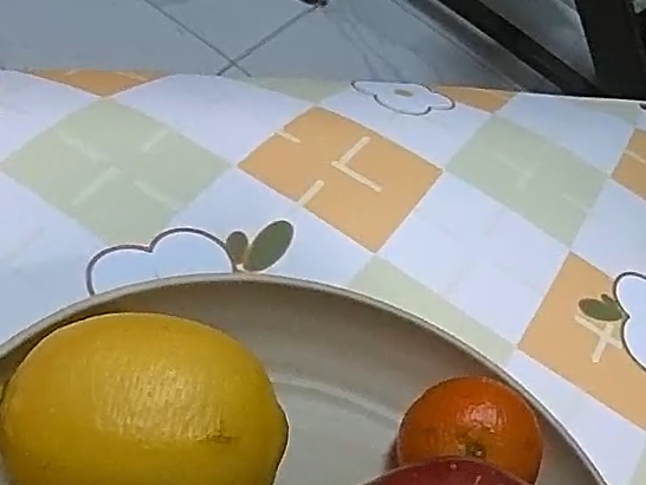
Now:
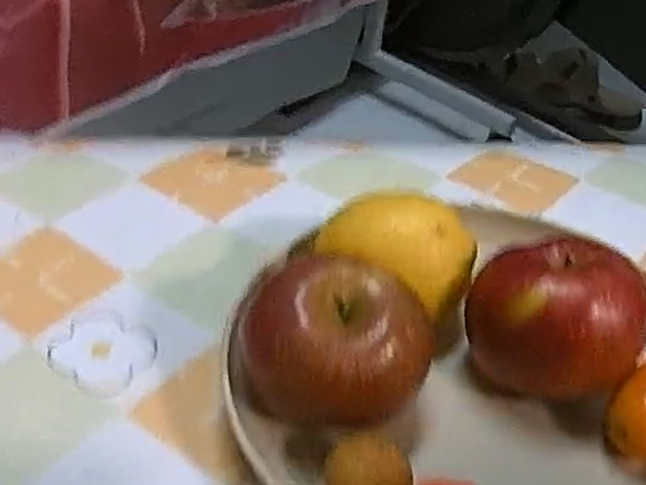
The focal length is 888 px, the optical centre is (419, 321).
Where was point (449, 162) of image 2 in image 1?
[244, 134]
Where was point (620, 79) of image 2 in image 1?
out of view
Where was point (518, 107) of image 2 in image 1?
out of view
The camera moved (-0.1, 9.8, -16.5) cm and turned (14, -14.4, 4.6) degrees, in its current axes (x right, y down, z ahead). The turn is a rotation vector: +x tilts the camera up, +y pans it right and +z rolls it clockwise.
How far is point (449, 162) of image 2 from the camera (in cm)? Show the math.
Same point in image 1: (244, 134)
Lens distortion: small
Without the rotation = (244, 134) rotated by (-14, 14.4, -4.6) degrees = (466, 361)
Parallax in y = 361 - 162 = 199 px
Pixels from centre = 361 - 321 = 40 px
Depth = (focal length × move down - pixels from centre × move ahead) / parallax = (888 × 9.8 - 40 × (-16.5)) / 199 = (8702.4 - (-660)) / 199 = 9362.4 / 199 = 47.0 cm
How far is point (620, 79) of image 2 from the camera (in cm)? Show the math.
Same point in image 1: out of view, so can't triangulate
Estimated depth ≈ 147.6 cm
